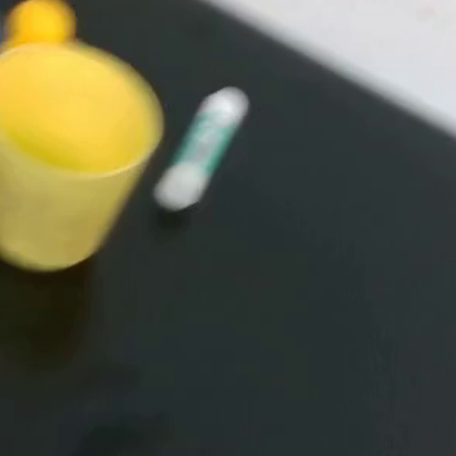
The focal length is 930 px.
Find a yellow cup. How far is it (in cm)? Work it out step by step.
Position in the image: (68, 119)
Edges: (61, 45), (77, 262)
Span in the image = sqrt((77 - 61)^2 + (262 - 45)^2) = 218 px
Real span: about 10.2 cm
Depth = focal length * real span / span in the image = 930 * 10.2 / 218 = 43.5 cm
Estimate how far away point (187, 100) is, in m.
0.563
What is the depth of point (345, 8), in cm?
60.6
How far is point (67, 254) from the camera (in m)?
0.457
